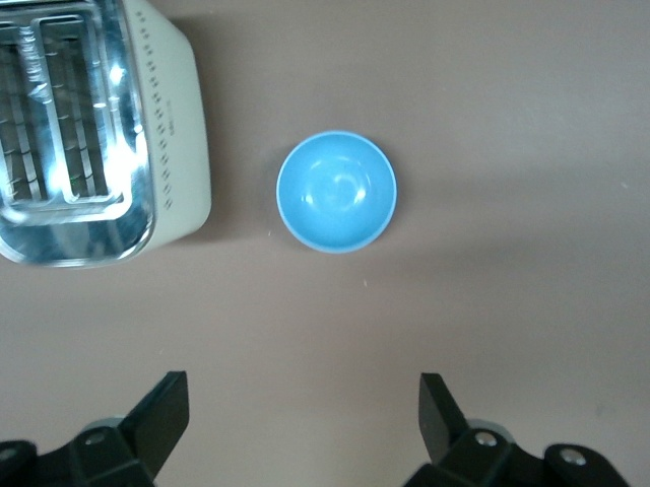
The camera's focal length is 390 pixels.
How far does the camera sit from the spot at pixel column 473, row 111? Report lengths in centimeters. 47.1 centimeters
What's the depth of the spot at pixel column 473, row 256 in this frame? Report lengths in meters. 0.505 meters
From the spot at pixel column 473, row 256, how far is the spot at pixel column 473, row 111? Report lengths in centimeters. 17.9 centimeters
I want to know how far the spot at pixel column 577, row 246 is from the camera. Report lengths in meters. 0.498 meters
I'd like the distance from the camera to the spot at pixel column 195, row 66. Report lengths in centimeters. 44.0 centimeters
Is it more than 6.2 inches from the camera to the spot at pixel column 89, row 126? yep
